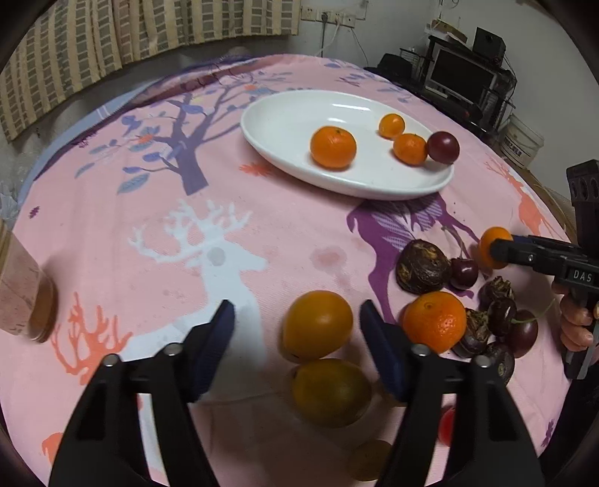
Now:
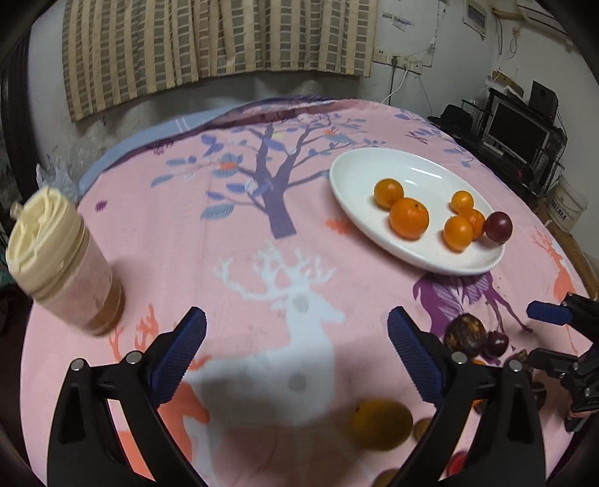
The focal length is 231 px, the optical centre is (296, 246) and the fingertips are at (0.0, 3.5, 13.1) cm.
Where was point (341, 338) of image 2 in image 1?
[264, 286]
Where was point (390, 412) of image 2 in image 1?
[341, 380]
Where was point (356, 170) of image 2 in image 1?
[272, 114]
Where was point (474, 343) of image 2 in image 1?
[434, 272]
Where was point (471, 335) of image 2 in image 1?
[429, 263]
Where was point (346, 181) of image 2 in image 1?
[261, 125]
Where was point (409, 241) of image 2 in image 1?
[337, 171]
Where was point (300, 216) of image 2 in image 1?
[213, 167]
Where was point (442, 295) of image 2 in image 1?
[385, 224]
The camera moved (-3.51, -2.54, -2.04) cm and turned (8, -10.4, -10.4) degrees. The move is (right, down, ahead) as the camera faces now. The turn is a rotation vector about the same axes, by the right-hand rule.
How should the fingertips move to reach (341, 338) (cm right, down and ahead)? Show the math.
Same point in image 1: (264, 286)
Lens distortion: too large to triangulate
Estimated depth ~ 16.7 cm
Right of the camera ~ 3.5 cm
Down from the camera ~ 7.1 cm
From the fingertips = (right, down, depth) - fingertips = (3.5, 7.1, 16.7) - (0.0, 3.5, 13.1) = (3.5, 3.6, 3.6) cm
Between the fingers? no
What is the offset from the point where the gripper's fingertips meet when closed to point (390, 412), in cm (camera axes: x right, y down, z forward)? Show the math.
Same point in image 1: (341, 380)
Lens distortion: too large to triangulate
Estimated depth ~ 10.4 cm
Right of the camera ~ 5.7 cm
Down from the camera ~ 10.0 cm
From the fingertips = (right, down, depth) - fingertips = (5.7, 10.0, 10.4) - (0.0, 3.5, 13.1) = (5.7, 6.5, -2.7) cm
Between the fingers? no
